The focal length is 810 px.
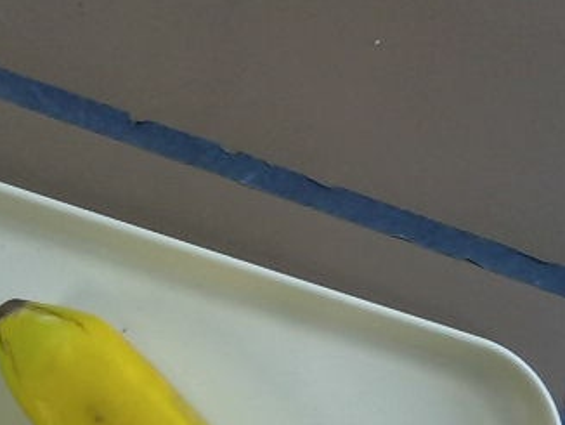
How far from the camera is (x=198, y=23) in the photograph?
10.68 inches

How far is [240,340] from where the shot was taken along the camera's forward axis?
249 millimetres

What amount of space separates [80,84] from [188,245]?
0.213 feet

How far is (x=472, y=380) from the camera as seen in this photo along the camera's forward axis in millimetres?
248

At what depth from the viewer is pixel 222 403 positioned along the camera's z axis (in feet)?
0.803

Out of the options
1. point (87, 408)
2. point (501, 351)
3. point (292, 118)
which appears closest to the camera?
point (87, 408)

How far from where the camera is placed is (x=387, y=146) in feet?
0.874

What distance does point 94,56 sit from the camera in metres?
0.267

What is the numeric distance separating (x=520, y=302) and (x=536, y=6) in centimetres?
10.4

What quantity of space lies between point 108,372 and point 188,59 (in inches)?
4.23

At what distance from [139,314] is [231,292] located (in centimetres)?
2.9

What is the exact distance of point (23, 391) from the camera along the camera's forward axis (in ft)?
0.714

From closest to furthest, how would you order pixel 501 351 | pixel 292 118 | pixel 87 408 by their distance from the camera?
1. pixel 87 408
2. pixel 501 351
3. pixel 292 118

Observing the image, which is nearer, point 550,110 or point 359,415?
point 359,415

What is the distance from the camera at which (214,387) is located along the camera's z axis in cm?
24.5

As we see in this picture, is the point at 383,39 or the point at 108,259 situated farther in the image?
the point at 383,39

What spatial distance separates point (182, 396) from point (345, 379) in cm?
5.0

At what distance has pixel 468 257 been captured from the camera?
0.261m

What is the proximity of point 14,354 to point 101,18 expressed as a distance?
0.114 metres

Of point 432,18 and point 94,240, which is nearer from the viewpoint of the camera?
point 94,240

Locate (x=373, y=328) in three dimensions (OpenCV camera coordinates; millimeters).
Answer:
(28, 36, 249)

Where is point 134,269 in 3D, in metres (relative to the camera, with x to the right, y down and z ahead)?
(-0.046, 0.018, 0.251)

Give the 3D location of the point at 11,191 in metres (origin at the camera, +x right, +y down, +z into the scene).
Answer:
(-0.082, -0.006, 0.248)
